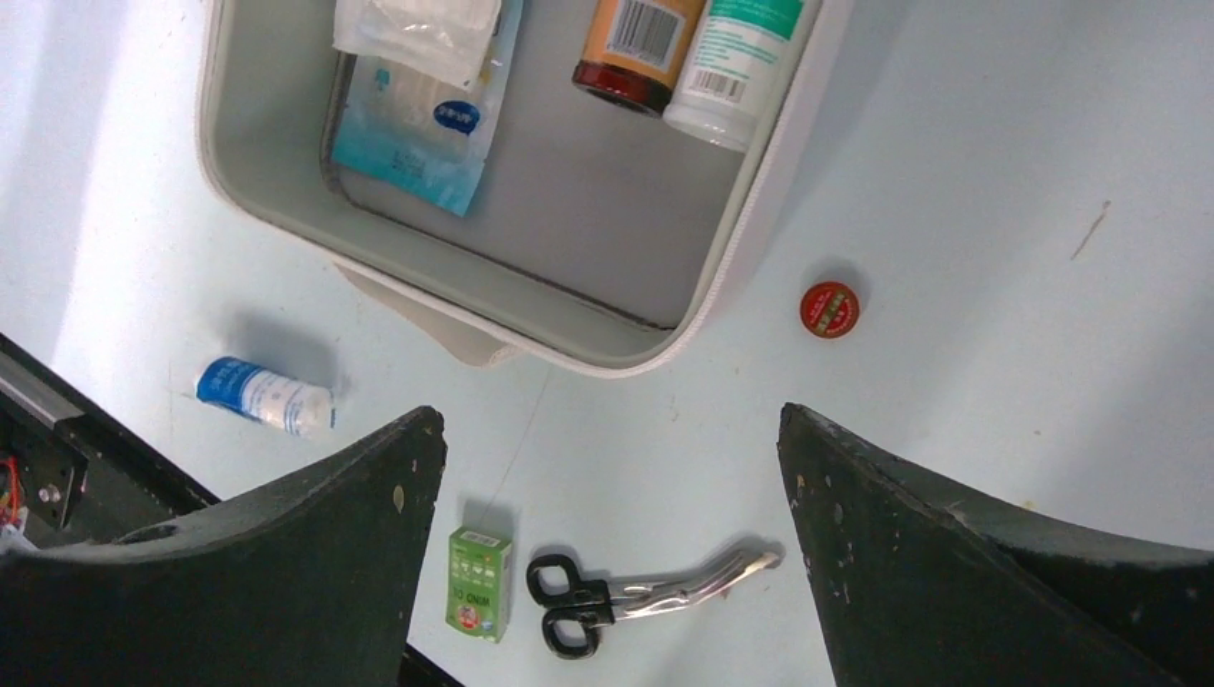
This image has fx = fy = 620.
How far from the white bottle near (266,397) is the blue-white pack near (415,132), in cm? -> 18.1
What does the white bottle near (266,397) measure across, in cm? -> 3.0
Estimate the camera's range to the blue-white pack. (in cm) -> 32.5
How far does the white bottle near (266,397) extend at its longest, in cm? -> 8.9
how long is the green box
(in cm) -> 6.1
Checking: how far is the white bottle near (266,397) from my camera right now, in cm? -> 36.5
